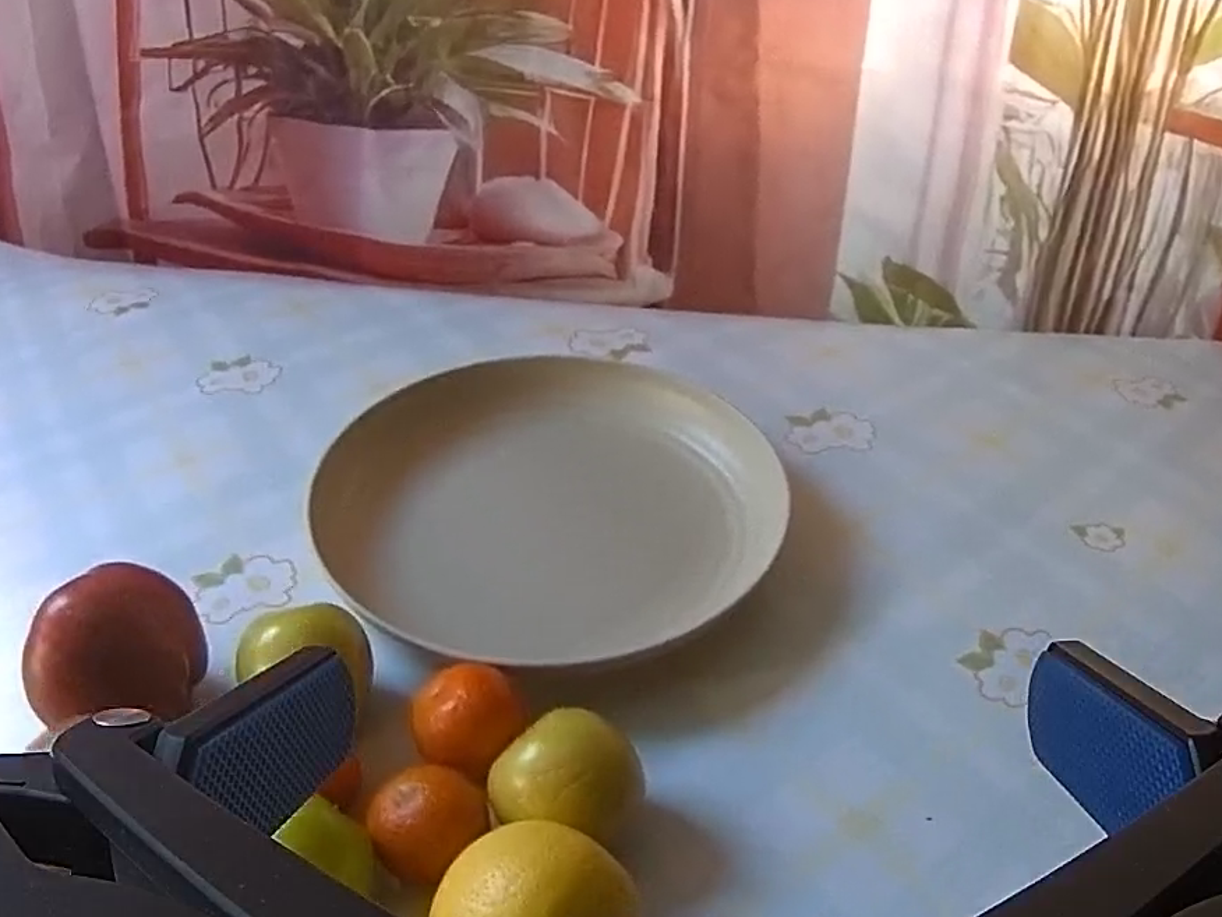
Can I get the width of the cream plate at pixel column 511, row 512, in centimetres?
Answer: 20
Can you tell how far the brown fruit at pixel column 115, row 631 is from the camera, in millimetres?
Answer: 297
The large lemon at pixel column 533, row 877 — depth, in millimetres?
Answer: 243
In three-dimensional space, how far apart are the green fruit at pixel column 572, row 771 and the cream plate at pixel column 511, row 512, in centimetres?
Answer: 17
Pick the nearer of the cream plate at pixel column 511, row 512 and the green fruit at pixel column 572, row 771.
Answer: green fruit
